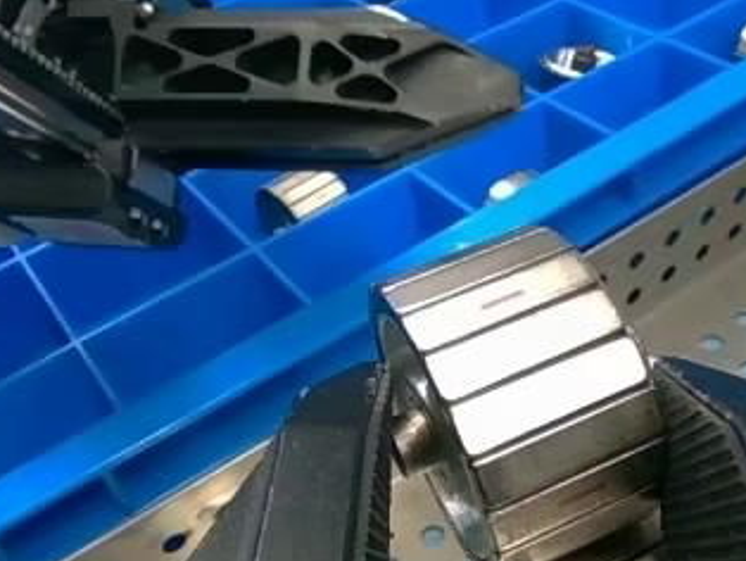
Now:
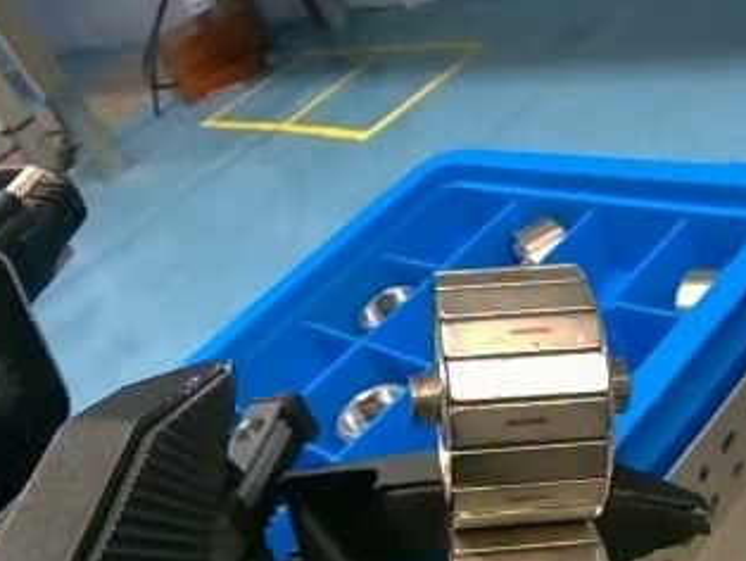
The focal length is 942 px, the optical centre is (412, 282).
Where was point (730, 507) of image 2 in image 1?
[715, 265]
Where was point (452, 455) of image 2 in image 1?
moved
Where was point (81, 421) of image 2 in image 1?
on the gripper
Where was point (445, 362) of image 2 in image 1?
moved
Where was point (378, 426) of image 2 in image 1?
hidden
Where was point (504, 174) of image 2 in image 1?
out of view
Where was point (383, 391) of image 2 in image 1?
hidden
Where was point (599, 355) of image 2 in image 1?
moved
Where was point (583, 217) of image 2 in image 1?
out of view
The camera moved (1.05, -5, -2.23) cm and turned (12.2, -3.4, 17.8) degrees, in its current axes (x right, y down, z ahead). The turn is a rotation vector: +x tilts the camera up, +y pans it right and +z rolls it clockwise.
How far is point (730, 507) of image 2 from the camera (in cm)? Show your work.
Match in image 1: (715, 265)
Lens distortion: small
Without the rotation = (715, 265) rotated by (-12.2, 3.4, -17.8) degrees = (791, 362)
Parallax in y = 362 - 507 = -145 px
Pixels from centre = 362 - 282 = 80 px
Depth = (focal length · move down - pixels from centre · move ahead) / parallax = (942 · (-5) - 80 · (-2.23)) / (-145) = (-4710 - (-178.4)) / (-145) = -4531.6 / (-145) = 31.3 cm
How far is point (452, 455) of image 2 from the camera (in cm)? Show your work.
Match in image 1: it moved, so can't triangulate
Depth by eye ≈ 13.5 cm
